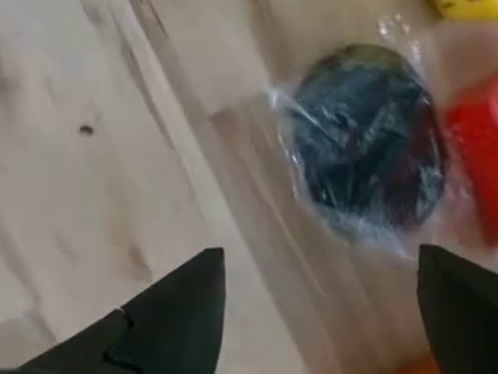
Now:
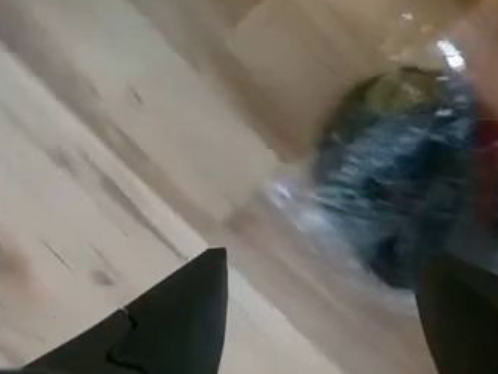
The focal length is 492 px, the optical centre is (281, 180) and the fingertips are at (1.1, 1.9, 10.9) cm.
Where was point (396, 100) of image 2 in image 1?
[373, 61]
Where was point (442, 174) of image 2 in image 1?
[388, 133]
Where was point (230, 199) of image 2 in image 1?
[221, 99]
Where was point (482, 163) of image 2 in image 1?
[417, 135]
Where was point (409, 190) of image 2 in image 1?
[364, 133]
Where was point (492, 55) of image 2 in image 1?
[438, 62]
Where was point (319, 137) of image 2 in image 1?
[305, 76]
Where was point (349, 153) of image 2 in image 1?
[325, 94]
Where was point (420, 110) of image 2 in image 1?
[388, 75]
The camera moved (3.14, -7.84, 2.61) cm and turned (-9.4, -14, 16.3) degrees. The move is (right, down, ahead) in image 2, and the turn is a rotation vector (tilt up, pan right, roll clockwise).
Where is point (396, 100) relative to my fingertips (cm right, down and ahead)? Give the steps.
In image 1: (373, 61)
Lens distortion: small
With the camera's turn undone = (373, 61) rotated by (9.4, 14, -16.3) degrees = (459, -84)
Disparity in y = -84 - 100 = -184 px
Pixels from centre = -84 - 180 = -264 px
Depth = (focal length · move down - pixels from centre · move ahead) / disparity = (492 · (-7.84) - (-264) · 2.61) / (-184) = (-3857.28 - (-689.04)) / (-184) = -3168.24 / (-184) = 17.2 cm
Right of the camera = (x - centre x) · depth / focal length = (396 - 281) · 17.2 / 492 = 4.0 cm
Down from the camera = (y - centre y) · depth / focal length = (100 - 180) · 17.2 / 492 = -2.8 cm
From the fingertips = (right, down, depth) - fingertips = (4.0, -2.8, 17.2) - (1.1, 1.9, 10.9) = (2.9, -4.7, 6.3) cm
Between the fingers? no
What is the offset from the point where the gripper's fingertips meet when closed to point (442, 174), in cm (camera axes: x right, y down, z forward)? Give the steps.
In image 1: (388, 133)
Lens distortion: small
With the camera's turn undone = (388, 133) rotated by (9.4, 14, -16.3) degrees = (496, -8)
Disparity in y = -8 - 174 = -182 px
Pixels from centre = -8 - 180 = -188 px
Depth = (focal length · move down - pixels from centre · move ahead) / disparity = (492 · (-7.84) - (-188) · 2.61) / (-182) = (-3857.28 - (-490.68)) / (-182) = -3366.6 / (-182) = 18.5 cm
Right of the camera = (x - centre x) · depth / focal length = (442 - 281) · 18.5 / 492 = 6.1 cm
Down from the camera = (y - centre y) · depth / focal length = (174 - 180) · 18.5 / 492 = -0.2 cm
From the fingertips = (right, down, depth) - fingertips = (6.1, -0.2, 18.5) - (1.1, 1.9, 10.9) = (5.0, -2.1, 7.6) cm
Between the fingers? no
